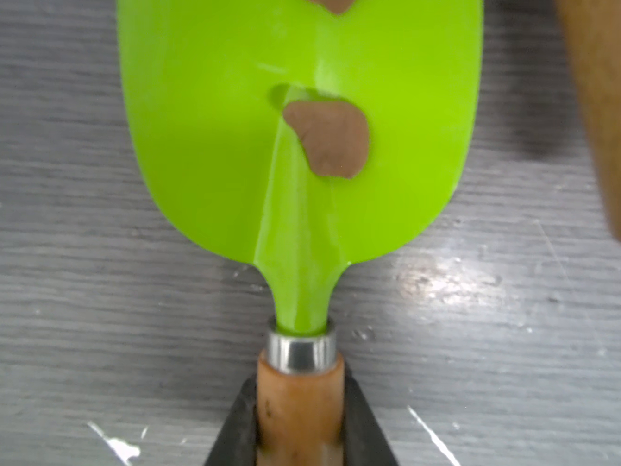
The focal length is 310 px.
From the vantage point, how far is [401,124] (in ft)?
0.207

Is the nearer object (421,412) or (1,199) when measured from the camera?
(1,199)

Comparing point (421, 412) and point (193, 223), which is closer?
point (193, 223)

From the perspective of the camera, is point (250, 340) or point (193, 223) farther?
point (250, 340)

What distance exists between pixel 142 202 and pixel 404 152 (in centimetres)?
6.2

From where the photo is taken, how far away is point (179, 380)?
0.092 metres

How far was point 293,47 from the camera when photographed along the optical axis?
0.059 m

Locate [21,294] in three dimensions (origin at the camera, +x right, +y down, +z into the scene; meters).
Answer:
(-0.080, 0.016, 0.082)

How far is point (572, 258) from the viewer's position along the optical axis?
0.081 m

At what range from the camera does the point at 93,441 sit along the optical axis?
0.323 feet

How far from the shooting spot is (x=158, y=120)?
6.1 cm

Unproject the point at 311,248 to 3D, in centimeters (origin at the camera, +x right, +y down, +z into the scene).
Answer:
(0.0, 0.3, 6.8)

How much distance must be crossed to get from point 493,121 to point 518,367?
0.210ft

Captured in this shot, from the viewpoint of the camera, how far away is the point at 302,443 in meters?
0.069

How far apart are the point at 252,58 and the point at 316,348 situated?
5.9cm

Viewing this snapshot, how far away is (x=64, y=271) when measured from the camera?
8.0cm

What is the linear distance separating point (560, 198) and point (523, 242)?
12 millimetres

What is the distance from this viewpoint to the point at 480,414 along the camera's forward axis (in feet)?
0.314

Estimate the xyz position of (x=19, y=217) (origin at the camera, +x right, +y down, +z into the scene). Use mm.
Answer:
(-75, -4, 76)

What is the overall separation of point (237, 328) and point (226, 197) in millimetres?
38

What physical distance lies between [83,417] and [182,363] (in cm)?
3.9
